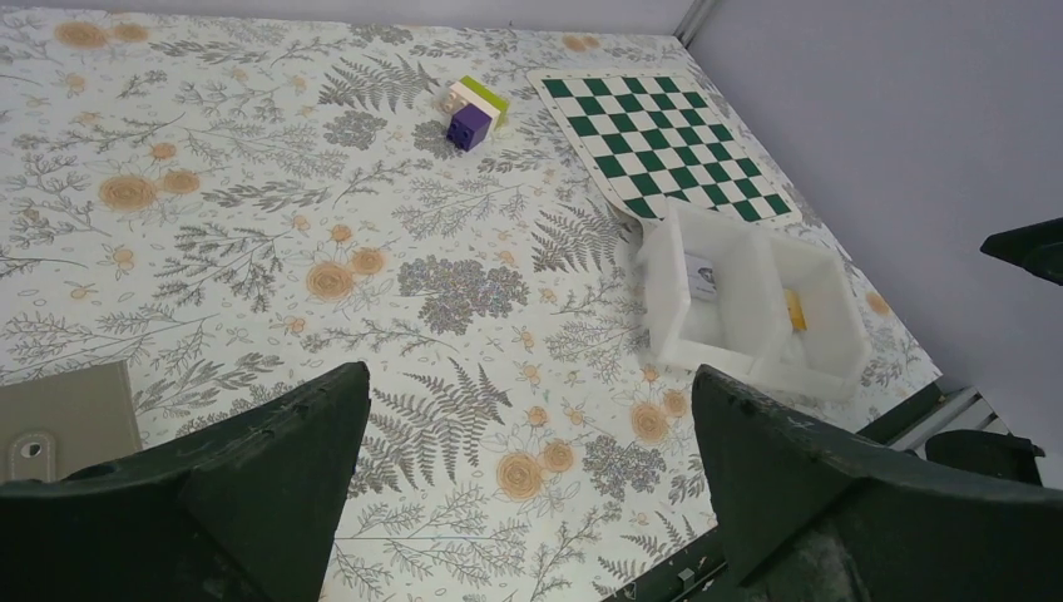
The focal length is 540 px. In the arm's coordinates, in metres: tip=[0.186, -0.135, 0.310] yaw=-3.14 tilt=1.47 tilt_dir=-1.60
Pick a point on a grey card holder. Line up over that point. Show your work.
Grey card holder: at (68, 419)
Where the gripper would land: (384, 551)
Gap right in the picture ≈ -0.214 m
Gap up in the picture ≈ 0.061 m
Picture right, in the arm's axes = (cos(yaw), sin(yaw)) = (cos(-3.14), sin(-3.14)) = (-1.000, -0.002)
Picture up, in the arm's axes = (-sin(yaw), cos(yaw)) = (0.002, -1.000)
Move = gap right × picture right + gap up × picture up = -0.214 × (-1.000, -0.002) + 0.061 × (0.002, -1.000) = (0.214, -0.061) m
Goal = tip + move = (0.186, -0.135) + (0.214, -0.061) = (0.400, -0.196) m
Length of the move = √(0.214² + (-0.061)²) = 0.223 m
Lined up to begin with (within 0.02 m)? 0.223 ≥ 0.02, so no
